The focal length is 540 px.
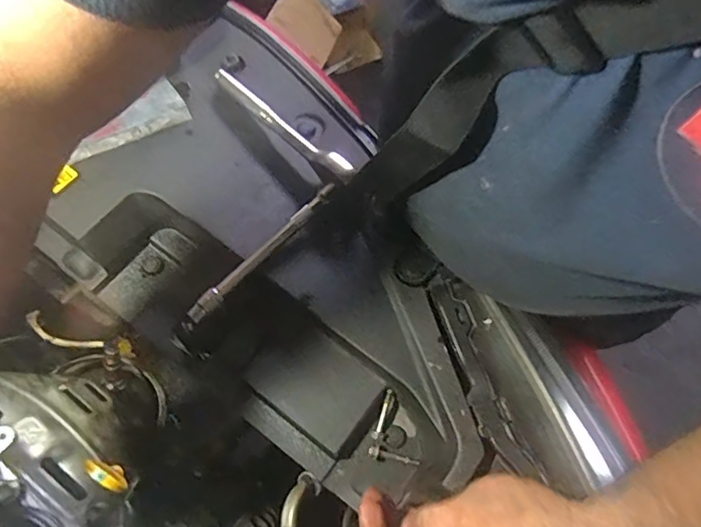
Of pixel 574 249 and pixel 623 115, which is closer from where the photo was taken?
pixel 623 115

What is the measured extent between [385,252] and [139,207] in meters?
0.219

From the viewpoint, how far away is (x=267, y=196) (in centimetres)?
48.3

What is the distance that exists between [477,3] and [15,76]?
0.173m

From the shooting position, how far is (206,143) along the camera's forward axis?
490 mm

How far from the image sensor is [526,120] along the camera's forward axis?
0.260 m

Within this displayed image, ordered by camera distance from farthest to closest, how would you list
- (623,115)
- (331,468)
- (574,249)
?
(331,468) → (574,249) → (623,115)

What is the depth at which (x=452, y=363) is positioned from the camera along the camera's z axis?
0.421 metres

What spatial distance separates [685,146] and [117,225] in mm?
420

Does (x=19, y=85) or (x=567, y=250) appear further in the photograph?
(x=567, y=250)

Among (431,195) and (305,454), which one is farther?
(305,454)

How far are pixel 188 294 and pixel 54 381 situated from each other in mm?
200

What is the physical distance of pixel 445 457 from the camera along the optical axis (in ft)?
1.327

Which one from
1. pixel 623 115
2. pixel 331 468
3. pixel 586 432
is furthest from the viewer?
pixel 586 432

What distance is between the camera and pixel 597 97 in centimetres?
22.2

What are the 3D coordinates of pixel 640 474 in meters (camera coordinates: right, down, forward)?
(0.167, 0.121, 0.308)

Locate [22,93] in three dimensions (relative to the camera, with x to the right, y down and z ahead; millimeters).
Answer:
(-119, -62, 195)

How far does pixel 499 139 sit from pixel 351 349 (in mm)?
222

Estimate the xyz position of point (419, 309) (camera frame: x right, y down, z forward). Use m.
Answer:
(0.057, 0.038, 0.441)

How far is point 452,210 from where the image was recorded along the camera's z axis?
1.110ft

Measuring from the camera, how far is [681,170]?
0.723ft

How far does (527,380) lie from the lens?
42.0 cm

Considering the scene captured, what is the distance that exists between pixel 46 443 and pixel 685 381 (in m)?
0.590
